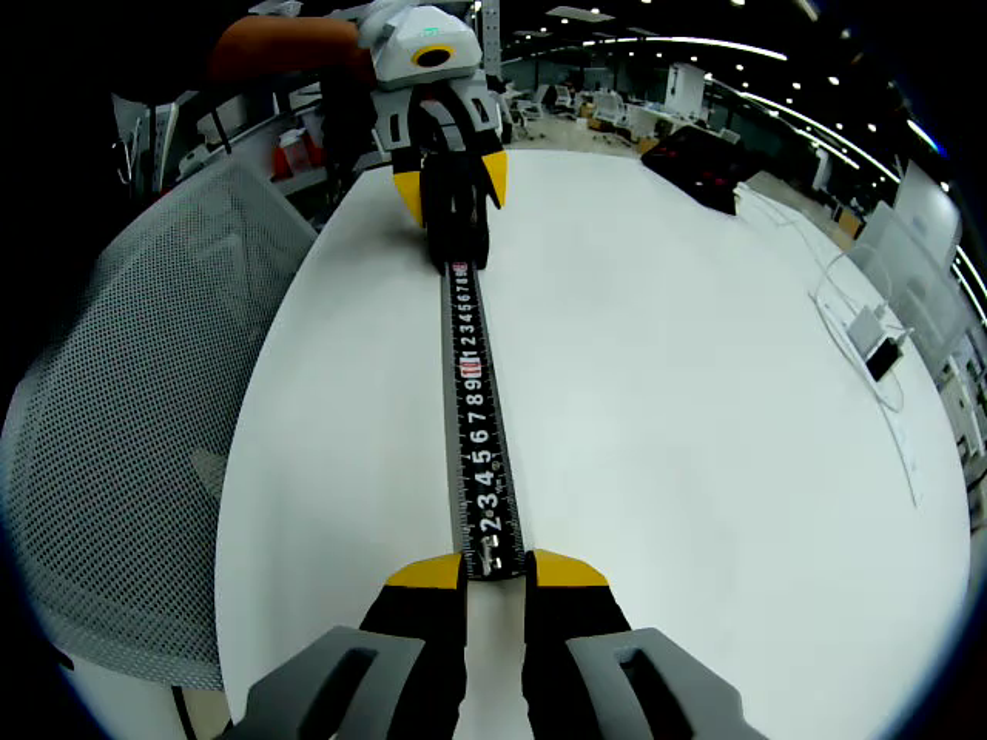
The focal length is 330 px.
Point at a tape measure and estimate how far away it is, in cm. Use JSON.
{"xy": [485, 507], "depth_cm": 12.7}
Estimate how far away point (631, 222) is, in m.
0.277
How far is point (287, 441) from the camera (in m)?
0.155
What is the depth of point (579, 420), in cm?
16.1
